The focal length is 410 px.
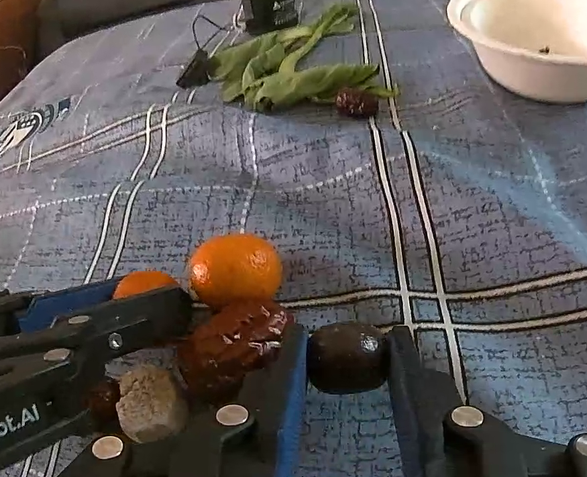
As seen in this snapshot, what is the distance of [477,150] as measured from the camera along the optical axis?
19.7 centimetres

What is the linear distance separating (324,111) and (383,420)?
0.199 metres

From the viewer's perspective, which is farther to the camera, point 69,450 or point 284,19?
point 284,19

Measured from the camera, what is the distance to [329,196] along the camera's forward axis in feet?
0.668

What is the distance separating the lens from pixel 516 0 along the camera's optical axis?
257 mm

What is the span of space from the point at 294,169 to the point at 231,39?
27.5 cm

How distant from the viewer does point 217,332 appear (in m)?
0.141

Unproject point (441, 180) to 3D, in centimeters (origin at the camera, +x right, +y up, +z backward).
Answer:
(6.4, 2.6, -17.1)

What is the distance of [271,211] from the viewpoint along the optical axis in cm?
20.2

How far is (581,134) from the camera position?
0.196 m

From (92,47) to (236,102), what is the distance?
1.327 feet

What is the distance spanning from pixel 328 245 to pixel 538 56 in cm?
16.2

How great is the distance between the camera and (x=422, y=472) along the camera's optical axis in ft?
0.218

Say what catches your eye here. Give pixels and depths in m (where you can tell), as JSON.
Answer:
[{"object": "white bowl", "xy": [550, 49]}, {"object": "date", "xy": [355, 102], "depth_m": 0.245}, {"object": "blue plaid cloth", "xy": [516, 237], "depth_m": 0.150}, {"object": "dark round fruit", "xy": [347, 359], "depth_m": 0.122}]

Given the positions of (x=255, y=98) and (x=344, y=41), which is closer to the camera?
(x=255, y=98)

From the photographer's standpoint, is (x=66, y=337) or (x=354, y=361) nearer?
(x=66, y=337)

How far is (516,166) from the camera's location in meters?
0.187

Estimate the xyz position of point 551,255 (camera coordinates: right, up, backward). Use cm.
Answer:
(10.1, -0.7, -14.0)
